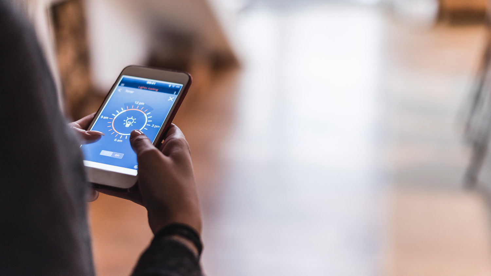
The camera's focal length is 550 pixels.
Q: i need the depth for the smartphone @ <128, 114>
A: The depth is 535 millimetres.
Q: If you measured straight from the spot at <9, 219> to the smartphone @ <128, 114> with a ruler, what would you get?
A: It comes to 231 millimetres.
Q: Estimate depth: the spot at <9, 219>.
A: I'd say 316 millimetres.
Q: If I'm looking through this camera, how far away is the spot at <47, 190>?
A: Maybe 317 millimetres.
